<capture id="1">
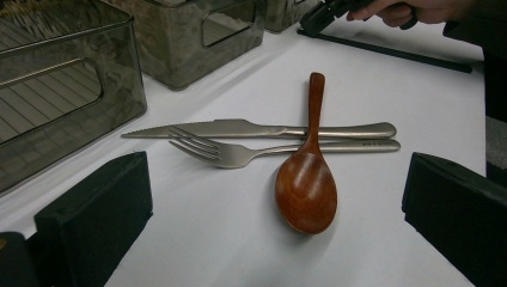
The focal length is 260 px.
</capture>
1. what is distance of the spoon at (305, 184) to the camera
It's 16.4 cm away.
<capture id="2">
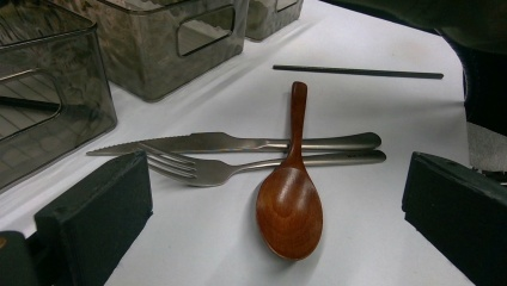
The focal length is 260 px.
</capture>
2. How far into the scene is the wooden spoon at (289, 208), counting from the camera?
It's roughly 15.0 cm from the lens.
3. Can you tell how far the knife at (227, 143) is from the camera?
Close to 20.4 cm.
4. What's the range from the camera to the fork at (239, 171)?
Looks like 18.8 cm.
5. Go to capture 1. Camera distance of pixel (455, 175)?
Approximately 6.9 cm.
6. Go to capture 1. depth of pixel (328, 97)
I'd say 26.8 cm.
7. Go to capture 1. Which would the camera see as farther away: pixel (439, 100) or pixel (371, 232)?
Looks like pixel (439, 100).
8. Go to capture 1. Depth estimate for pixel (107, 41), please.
Pixel (107, 41) sits about 16.3 cm away.
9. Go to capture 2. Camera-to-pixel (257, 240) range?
Roughly 15.4 cm.
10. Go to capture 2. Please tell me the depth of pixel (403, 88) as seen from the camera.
About 31.5 cm from the camera.
